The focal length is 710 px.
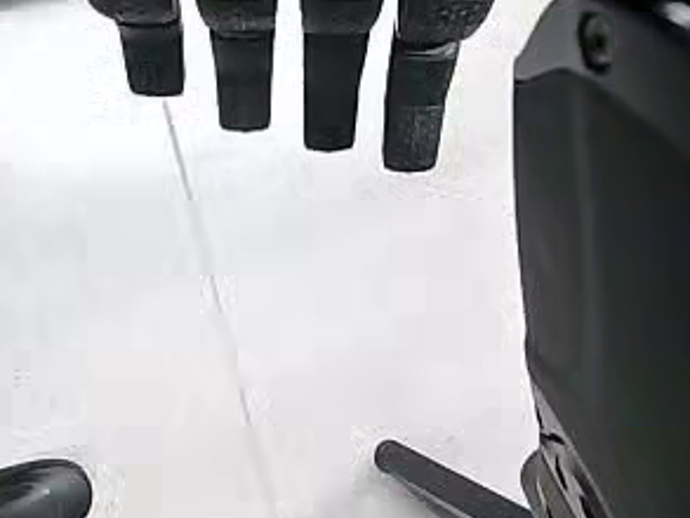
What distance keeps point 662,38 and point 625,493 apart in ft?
0.167

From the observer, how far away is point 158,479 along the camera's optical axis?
60.2 centimetres

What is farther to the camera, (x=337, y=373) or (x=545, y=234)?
(x=337, y=373)

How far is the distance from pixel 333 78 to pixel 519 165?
0.070 meters

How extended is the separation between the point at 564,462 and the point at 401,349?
62.6 cm

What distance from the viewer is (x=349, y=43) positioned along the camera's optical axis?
0.136m

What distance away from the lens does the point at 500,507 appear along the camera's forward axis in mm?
640

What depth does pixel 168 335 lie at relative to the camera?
613mm

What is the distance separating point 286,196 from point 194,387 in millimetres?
197

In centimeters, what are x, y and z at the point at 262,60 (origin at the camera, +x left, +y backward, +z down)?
(1.6, -14.2, -4.1)

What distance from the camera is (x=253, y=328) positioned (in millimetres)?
651

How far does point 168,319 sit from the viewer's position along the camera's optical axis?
2.012ft

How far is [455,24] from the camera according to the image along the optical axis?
127mm

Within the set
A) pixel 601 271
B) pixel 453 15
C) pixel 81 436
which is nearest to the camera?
pixel 601 271

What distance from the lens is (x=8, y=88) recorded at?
0.564m

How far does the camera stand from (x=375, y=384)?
2.297ft

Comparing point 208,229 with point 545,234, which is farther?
point 208,229

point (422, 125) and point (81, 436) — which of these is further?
point (81, 436)

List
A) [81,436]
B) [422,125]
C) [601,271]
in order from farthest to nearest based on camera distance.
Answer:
[81,436]
[422,125]
[601,271]

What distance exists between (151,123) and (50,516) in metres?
0.326

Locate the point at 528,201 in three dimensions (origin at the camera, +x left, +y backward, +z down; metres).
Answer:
(-0.020, -0.082, -0.007)

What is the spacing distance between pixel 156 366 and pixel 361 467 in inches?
8.47

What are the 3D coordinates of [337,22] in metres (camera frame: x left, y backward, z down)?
(0.001, -0.127, -0.043)
